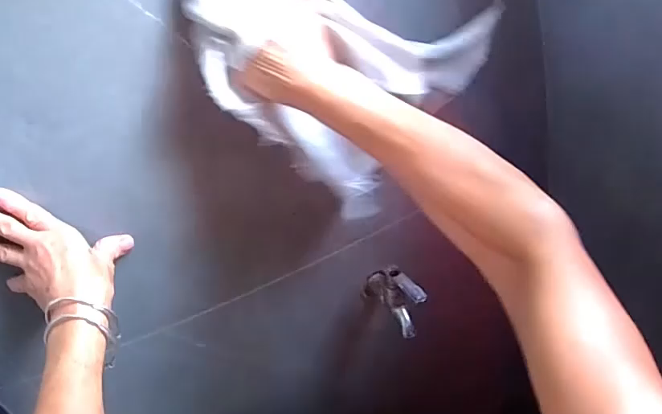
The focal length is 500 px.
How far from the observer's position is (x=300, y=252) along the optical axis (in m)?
0.551

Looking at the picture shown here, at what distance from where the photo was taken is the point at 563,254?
28.1 cm

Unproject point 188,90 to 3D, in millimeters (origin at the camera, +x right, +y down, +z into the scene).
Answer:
(-127, -104, 423)

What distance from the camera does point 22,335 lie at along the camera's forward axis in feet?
1.476

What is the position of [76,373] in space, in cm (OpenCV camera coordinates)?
(-17.4, 12.4, 30.6)

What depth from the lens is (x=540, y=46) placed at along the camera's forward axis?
573 mm

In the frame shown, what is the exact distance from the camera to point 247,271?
53.3 cm

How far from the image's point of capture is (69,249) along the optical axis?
0.370 meters

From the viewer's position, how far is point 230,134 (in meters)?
0.456

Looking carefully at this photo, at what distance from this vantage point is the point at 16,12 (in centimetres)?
31.9

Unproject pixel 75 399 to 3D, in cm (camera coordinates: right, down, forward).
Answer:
(-16.9, 14.0, 29.3)

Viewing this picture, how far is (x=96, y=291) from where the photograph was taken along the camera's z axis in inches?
14.15
